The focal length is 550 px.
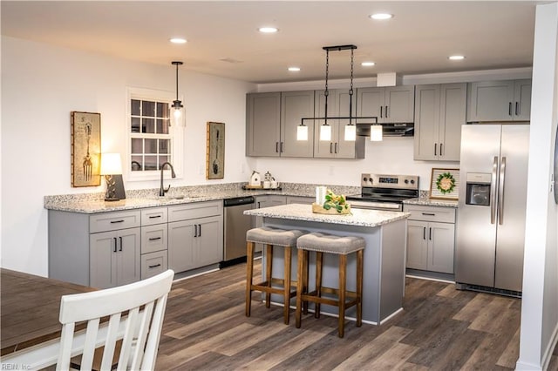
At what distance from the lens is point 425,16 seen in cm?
371

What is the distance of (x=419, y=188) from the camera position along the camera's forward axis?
6.64m

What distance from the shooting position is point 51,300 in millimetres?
2086

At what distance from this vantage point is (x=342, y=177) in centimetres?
723

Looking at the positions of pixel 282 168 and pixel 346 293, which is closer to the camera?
pixel 346 293

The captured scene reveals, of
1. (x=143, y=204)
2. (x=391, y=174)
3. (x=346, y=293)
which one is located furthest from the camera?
(x=391, y=174)

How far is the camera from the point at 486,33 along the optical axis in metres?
4.23

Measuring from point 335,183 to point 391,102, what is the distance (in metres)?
1.38

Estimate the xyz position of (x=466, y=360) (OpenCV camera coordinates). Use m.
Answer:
(1.28, 1.20, 3.75)

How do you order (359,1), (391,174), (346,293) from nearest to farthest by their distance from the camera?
1. (359,1)
2. (346,293)
3. (391,174)

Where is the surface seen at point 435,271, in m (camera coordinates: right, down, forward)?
(1.71, 0.94, 5.98)

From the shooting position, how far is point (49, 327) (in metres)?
1.80

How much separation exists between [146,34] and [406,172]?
3.67m

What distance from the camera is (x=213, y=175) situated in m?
7.00

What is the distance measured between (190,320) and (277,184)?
338 centimetres

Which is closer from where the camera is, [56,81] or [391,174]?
[56,81]

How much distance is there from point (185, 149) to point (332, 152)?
1857mm

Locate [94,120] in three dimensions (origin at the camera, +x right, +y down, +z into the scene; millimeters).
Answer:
(-1833, -646, 5449)

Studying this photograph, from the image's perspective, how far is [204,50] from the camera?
16.8ft

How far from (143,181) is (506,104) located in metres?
4.03

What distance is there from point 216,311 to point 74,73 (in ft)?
8.69

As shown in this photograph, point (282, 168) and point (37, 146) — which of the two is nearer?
point (37, 146)

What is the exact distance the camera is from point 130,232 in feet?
17.1
